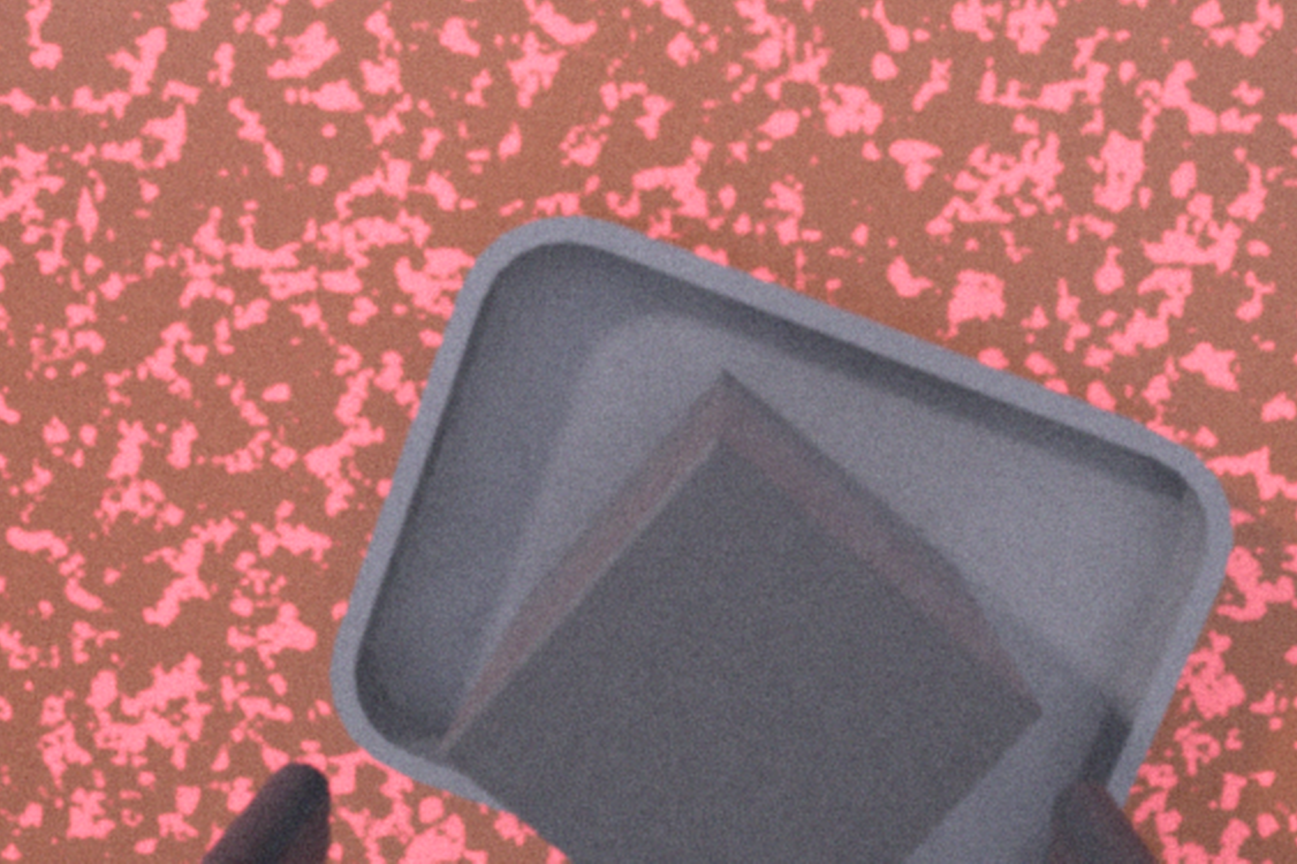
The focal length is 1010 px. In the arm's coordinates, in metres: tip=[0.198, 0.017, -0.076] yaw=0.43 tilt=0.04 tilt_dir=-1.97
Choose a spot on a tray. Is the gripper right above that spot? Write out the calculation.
Tray: at (938, 455)
Going straight down, the gripper lands at: (698, 772)
Gap right in the image ≈ 0.040 m
Gap up in the image ≈ 0.029 m
Image right, in the arm's axes = (cos(yaw), sin(yaw)) = (cos(0.43), sin(0.43)) = (0.909, 0.417)
Image up, in the arm's axes = (-sin(yaw), cos(yaw)) = (-0.417, 0.909)
Move = gap right · image right + gap up · image up = 0.040 · (0.909, 0.417) + 0.029 · (-0.417, 0.909) = (0.024, 0.043) m
Goal = tip + move = (0.198, 0.017) + (0.024, 0.043) = (0.222, 0.060) m
Length of the move = √(0.024² + 0.043²) = 0.049 m
Lined up (within 0.02 m)? 0.049 ≥ 0.02, so no
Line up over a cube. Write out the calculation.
Cube: at (740, 667)
Going straight down, the gripper lands at: (698, 772)
Gap right in the image ≈ 0.005 m
Gap up in the image ≈ 0.014 m
Image right, in the arm's axes = (cos(yaw), sin(yaw)) = (cos(0.43), sin(0.43)) = (0.909, 0.417)
Image up, in the arm's axes = (-sin(yaw), cos(yaw)) = (-0.417, 0.909)
Move = gap right · image right + gap up · image up = 0.005 · (0.909, 0.417) + 0.014 · (-0.417, 0.909) = (-0.001, 0.015) m
Goal = tip + move = (0.198, 0.017) + (-0.001, 0.015) = (0.197, 0.032) m
Length of the move = √((-0.001)² + 0.015²) = 0.015 m
Lined up already (within 0.02 m)? 0.015 < 0.02, so yes
